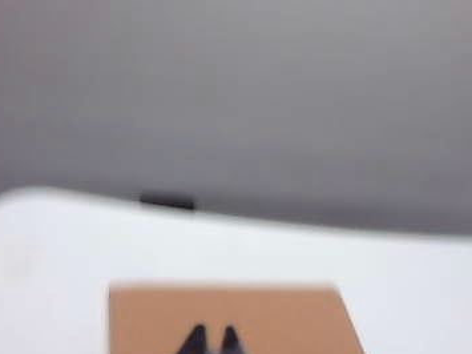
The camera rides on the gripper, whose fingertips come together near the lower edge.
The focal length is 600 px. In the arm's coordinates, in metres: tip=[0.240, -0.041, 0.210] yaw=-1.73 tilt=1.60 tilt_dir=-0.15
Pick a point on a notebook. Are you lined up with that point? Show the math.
Notebook: pixel (286, 333)
Where the gripper would land, going straight down: below the image
Gap right in the image ≈ 0.079 m
Gap up in the image ≈ 0.249 m
Image right, in the arm's axes = (cos(yaw), sin(yaw)) = (cos(-1.73), sin(-1.73)) = (-0.159, -0.987)
Image up, in the arm's axes = (-sin(yaw), cos(yaw)) = (0.987, -0.159)
Move = gap right × image right + gap up × image up = 0.079 × (-0.159, -0.987) + 0.249 × (0.987, -0.159) = (0.233, -0.118) m
Goal = tip + move = (0.240, -0.041) + (0.233, -0.118) = (0.473, -0.159) m
Distance to move = √(0.233² + (-0.118)²) = 0.261 m
Lined up (within 0.02 m)? 0.261 ≥ 0.02, so no
